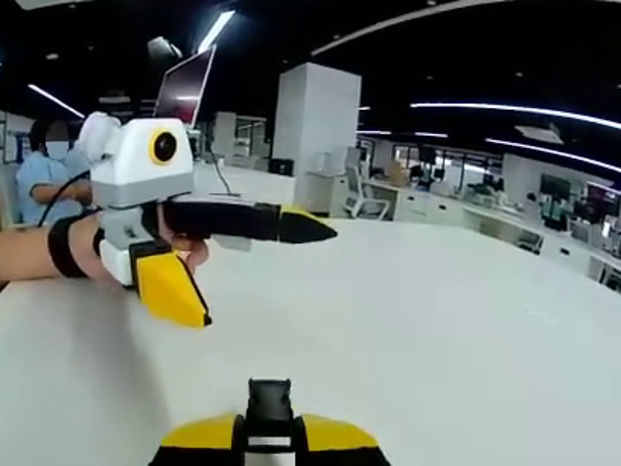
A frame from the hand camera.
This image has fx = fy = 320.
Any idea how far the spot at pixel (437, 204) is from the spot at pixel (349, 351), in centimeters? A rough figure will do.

299 centimeters

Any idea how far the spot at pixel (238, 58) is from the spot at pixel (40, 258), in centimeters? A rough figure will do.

584 centimeters

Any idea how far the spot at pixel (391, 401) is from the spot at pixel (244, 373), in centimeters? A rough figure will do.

10 centimeters

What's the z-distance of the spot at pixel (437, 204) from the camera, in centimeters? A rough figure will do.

294 centimeters

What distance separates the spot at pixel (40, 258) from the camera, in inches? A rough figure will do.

9 inches

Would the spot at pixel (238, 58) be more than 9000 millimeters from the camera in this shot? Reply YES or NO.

NO

